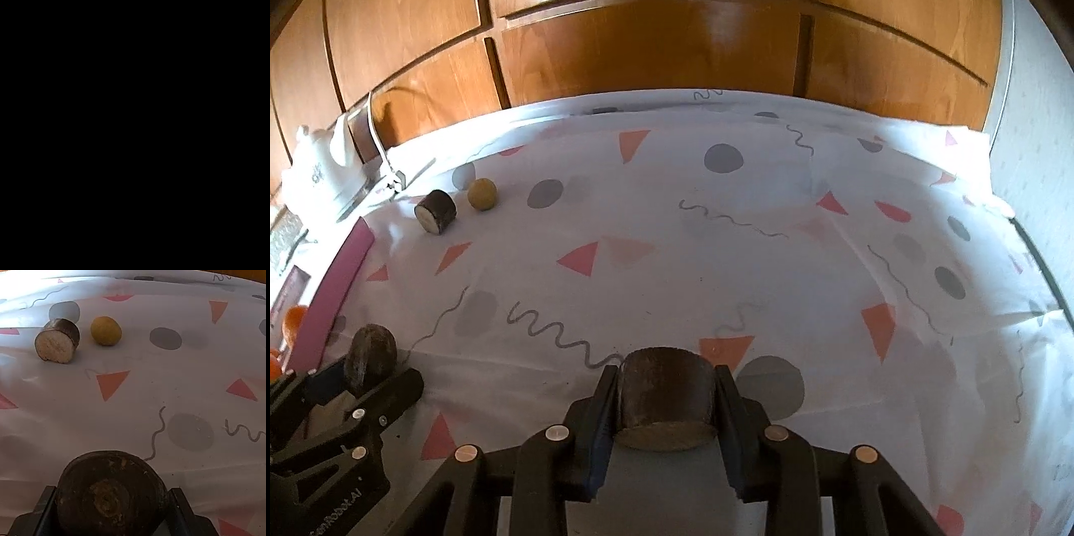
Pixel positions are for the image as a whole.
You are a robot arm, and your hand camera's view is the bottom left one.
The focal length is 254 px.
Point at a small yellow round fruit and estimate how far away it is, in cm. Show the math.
Pixel: (106, 330)
Endpoints: (90, 331), (121, 331)
Apparent span = 121 - 90 = 31 px
Real span ≈ 2.7 cm
Distance = focal length * real span / apparent span = 254 * 2.7 / 31 = 22.1 cm
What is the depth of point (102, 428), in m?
0.152
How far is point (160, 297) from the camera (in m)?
0.235
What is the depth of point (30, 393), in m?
0.170
